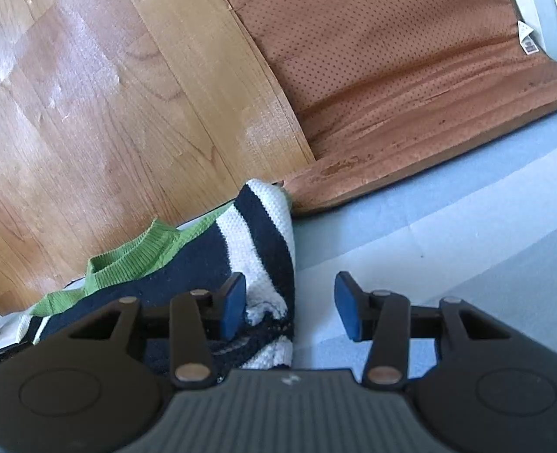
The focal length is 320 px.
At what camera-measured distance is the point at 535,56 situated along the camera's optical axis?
25.4 cm

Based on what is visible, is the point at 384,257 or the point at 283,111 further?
the point at 283,111

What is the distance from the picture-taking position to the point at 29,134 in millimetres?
338

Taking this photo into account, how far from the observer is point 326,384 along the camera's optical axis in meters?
0.06

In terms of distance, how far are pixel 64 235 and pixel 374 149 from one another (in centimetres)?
44.0

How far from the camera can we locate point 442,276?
0.458 ft

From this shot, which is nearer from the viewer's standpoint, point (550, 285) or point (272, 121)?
point (550, 285)

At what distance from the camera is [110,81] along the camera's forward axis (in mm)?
313

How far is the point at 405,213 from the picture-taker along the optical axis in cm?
18.7

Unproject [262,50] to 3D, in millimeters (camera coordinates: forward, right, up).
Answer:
(325, -19, 196)

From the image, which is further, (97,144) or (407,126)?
(97,144)

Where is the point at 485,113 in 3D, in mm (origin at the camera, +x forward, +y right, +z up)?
(212, 168, 89)

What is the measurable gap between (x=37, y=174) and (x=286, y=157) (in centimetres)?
35.8

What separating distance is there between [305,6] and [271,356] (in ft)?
1.12

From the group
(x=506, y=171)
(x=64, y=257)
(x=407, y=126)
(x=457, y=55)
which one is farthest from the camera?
(x=64, y=257)

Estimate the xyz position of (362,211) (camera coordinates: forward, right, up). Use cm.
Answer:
(21.3, 5.7, 1.0)

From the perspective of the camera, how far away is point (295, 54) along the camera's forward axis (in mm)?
325

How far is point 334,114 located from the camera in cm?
33.7

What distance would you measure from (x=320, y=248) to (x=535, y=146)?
166 millimetres

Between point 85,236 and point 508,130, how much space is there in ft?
1.68

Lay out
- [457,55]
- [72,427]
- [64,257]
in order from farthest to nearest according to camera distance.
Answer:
[64,257] → [457,55] → [72,427]

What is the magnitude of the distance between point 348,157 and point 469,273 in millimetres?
166

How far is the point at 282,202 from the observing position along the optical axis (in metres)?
0.23
